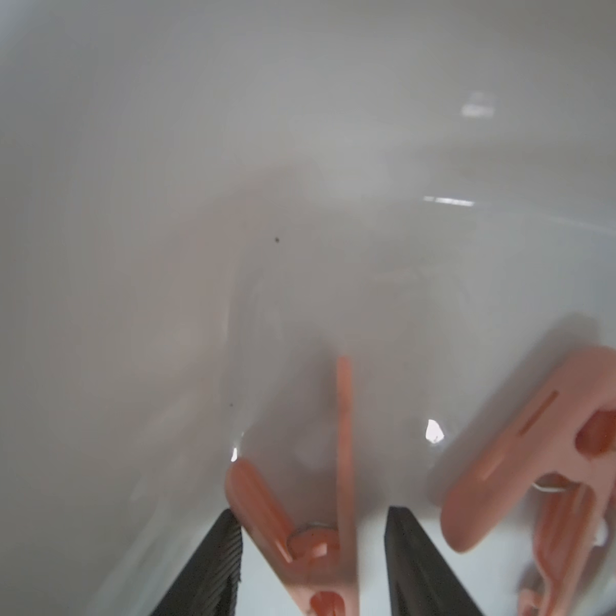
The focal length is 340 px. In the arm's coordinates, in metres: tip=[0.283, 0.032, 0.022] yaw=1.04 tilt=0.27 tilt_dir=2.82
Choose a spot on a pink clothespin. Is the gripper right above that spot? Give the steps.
Pink clothespin: at (315, 538)
Going straight down, the gripper lands at: (315, 523)
Error right in the image ~ 0.000 m
Error up in the image ~ -0.002 m
Image right, in the arm's axes = (cos(yaw), sin(yaw)) = (cos(1.04), sin(1.04)) = (0.506, 0.862)
Image up, in the arm's axes = (-sin(yaw), cos(yaw)) = (-0.862, 0.506)
Move = error right * image right + error up * image up = 0.000 * (0.506, 0.862) + (-0.002) * (-0.862, 0.506) = (0.002, -0.001) m
Target = tip + move = (0.283, 0.032) + (0.002, -0.001) = (0.285, 0.031) m
Distance to move = sqrt(0.002**2 + (-0.001)**2) = 0.002 m
Lined up (within 0.02 m)? 0.002 < 0.02, so yes
